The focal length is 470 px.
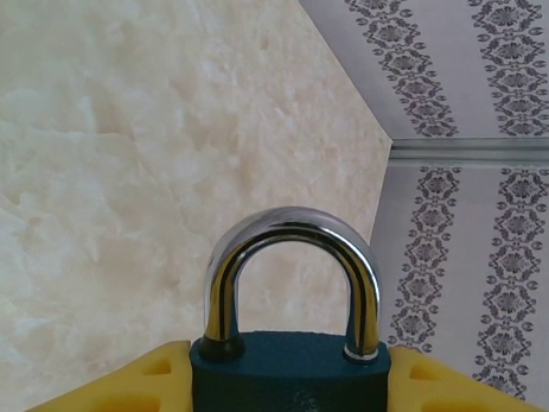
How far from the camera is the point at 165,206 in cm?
38.9

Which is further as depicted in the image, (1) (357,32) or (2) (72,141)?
(1) (357,32)

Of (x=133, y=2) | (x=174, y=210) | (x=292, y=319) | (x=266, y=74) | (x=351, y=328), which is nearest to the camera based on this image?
(x=351, y=328)

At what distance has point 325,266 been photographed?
2.060 feet

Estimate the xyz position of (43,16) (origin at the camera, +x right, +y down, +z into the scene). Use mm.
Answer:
(-146, -119, 295)

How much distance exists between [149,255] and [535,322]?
1.810ft

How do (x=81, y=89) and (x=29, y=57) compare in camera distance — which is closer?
(x=29, y=57)

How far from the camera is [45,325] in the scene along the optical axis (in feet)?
1.016

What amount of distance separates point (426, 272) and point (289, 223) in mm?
724

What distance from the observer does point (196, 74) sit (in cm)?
40.7

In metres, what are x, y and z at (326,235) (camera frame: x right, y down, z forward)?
(0.009, 0.005, 0.076)

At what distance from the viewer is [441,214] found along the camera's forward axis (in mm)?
771

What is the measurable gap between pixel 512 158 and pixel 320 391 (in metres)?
0.763

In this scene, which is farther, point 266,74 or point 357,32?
point 357,32

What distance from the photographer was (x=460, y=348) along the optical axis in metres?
0.681

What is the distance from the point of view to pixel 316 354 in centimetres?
8.3

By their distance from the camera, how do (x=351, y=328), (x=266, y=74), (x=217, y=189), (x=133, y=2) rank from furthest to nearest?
1. (x=266, y=74)
2. (x=217, y=189)
3. (x=133, y=2)
4. (x=351, y=328)

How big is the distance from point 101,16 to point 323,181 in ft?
1.144

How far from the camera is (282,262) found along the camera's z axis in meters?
0.540

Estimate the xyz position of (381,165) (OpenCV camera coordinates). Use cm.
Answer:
(17.5, -6.6, 76.2)

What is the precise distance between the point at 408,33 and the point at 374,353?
56.8 centimetres

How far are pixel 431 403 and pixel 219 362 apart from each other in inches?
1.42

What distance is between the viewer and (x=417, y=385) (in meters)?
0.075
